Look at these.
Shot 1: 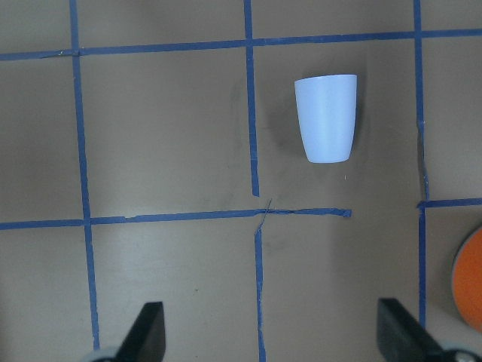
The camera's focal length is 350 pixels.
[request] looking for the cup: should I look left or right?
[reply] Right.
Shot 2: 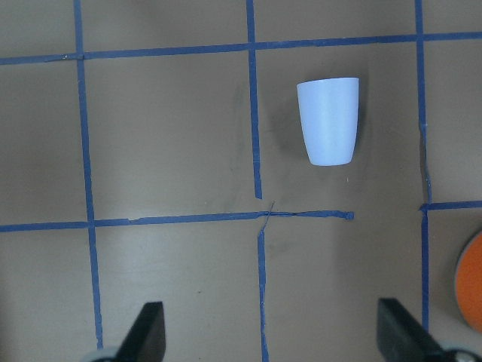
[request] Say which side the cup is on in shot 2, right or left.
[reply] Right.
